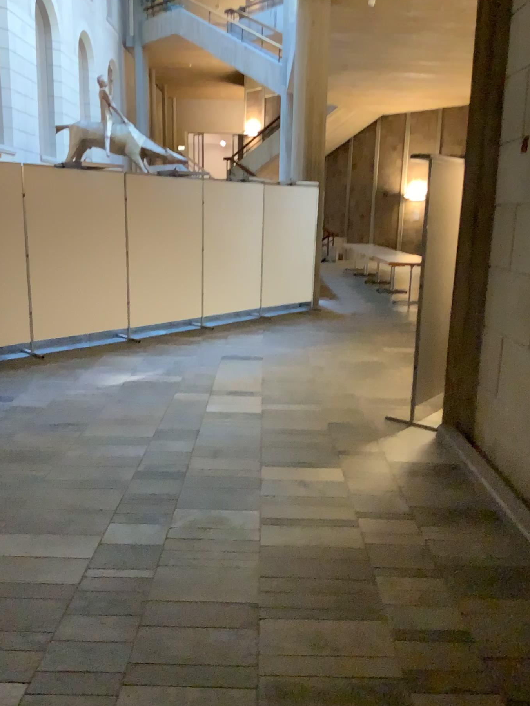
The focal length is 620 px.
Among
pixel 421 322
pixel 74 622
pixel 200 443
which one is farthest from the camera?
pixel 421 322

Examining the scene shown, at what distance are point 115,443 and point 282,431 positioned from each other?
3.76 feet

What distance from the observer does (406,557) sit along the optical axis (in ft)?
9.47

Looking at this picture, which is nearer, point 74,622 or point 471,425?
point 74,622

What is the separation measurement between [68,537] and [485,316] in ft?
9.51

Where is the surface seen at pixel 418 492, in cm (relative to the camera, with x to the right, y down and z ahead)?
(87, 79, 355)

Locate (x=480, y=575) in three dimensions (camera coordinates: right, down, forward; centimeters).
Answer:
(94, 97, 276)

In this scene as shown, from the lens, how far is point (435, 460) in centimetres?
402

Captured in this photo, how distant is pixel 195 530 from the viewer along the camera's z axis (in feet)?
10.1

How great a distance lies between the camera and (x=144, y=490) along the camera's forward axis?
3500mm

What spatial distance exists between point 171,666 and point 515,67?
12.0ft

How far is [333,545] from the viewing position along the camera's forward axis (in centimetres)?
299

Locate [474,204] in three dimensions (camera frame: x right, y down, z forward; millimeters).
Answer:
(1368, -969, 4068)

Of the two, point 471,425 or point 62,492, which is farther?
point 471,425

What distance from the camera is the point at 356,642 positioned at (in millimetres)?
2318

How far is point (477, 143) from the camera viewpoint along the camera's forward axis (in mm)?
4003

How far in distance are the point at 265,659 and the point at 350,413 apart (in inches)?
106

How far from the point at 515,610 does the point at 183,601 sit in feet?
4.36

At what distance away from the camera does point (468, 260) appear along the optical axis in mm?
4127

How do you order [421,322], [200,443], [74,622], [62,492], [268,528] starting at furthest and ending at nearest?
[421,322]
[200,443]
[62,492]
[268,528]
[74,622]

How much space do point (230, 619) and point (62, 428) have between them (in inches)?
89.8

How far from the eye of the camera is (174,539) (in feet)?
9.83

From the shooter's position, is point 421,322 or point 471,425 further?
point 421,322
